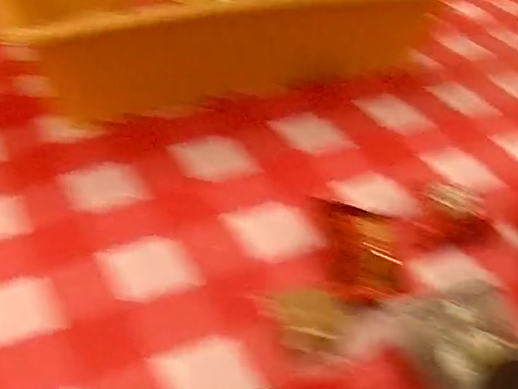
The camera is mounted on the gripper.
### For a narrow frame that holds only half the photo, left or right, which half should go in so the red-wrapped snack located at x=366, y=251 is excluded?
Left

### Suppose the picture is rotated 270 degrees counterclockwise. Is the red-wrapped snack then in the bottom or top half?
Bottom

